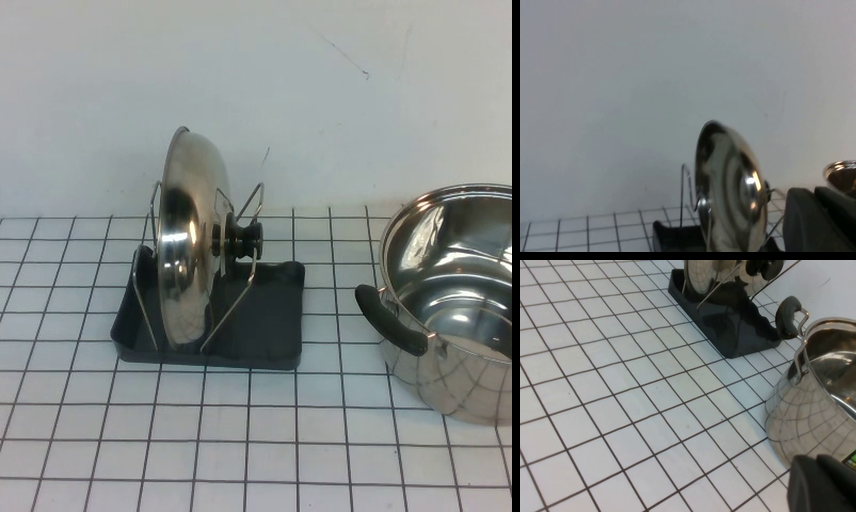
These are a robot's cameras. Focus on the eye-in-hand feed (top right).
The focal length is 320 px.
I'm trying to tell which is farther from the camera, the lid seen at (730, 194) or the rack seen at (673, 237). The rack, by depth.
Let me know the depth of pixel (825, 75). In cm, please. Around 67.2cm.
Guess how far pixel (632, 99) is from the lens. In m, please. Pixel (632, 99) sits about 0.559m away.
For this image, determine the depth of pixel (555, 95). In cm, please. I'd estimate 51.8cm.
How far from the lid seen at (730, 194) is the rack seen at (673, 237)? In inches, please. Roughly 8.4in.
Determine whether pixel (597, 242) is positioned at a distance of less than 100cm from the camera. Yes
